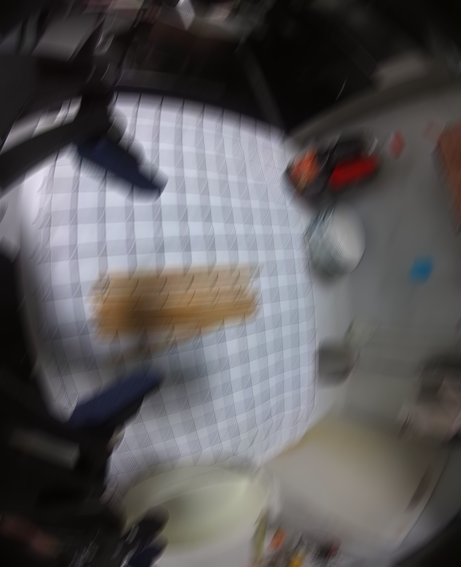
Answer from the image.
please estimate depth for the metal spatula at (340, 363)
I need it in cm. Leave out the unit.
38
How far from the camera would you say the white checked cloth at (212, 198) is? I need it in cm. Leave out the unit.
33
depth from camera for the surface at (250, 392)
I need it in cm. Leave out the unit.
35
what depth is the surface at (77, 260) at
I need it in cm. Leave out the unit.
22
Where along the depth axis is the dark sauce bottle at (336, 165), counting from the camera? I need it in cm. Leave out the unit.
32
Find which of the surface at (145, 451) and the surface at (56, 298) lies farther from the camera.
surface at (145, 451)
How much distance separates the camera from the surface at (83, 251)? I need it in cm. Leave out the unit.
23
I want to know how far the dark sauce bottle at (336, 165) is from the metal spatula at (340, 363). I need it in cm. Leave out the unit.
39
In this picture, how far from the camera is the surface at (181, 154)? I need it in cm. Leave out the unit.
30
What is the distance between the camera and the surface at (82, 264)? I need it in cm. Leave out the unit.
23
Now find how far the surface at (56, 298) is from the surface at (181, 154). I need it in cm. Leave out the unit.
28
